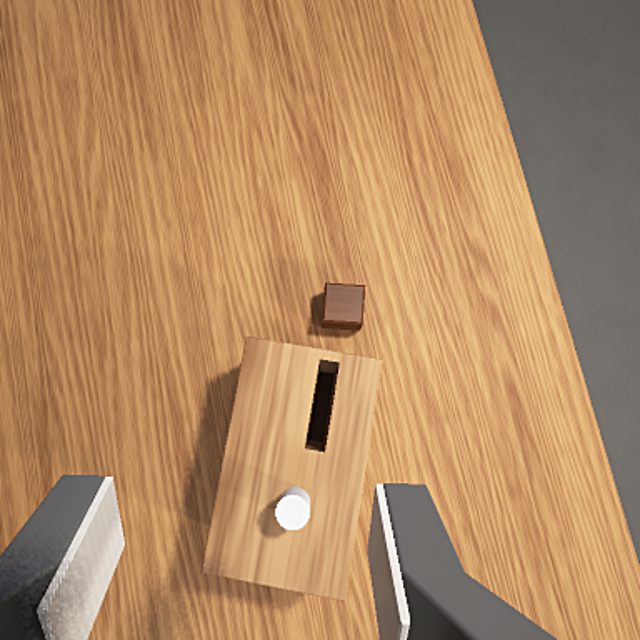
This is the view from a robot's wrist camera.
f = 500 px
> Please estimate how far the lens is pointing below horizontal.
About 80°
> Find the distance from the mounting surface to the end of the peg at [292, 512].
About 2.4 centimetres
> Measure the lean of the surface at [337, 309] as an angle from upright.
About 90°
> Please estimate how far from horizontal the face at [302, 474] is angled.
About 0°
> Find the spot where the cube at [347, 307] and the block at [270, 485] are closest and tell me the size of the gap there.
About 2.3 centimetres
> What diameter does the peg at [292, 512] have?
About 1.5 centimetres
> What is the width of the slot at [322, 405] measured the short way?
About 1.0 centimetres
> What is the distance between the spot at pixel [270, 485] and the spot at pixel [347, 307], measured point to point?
About 11.9 centimetres
